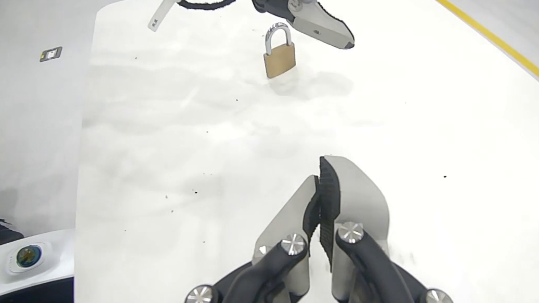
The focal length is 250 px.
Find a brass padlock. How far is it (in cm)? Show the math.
Location: (280, 59)
Edge pixels: (277, 23), (280, 73)
Size in pixels = sqrt((280 - 277)**2 + (73 - 23)**2) = 50 px
Real size ~ 6.3 cm
Depth = focal length * real size / size in pixels = 250 * 6.3 / 50 = 31.5 cm
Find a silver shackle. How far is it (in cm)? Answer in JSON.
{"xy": [276, 26], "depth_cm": 29.2}
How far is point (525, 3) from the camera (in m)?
2.24
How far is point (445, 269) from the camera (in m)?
0.21
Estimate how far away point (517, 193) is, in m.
0.25
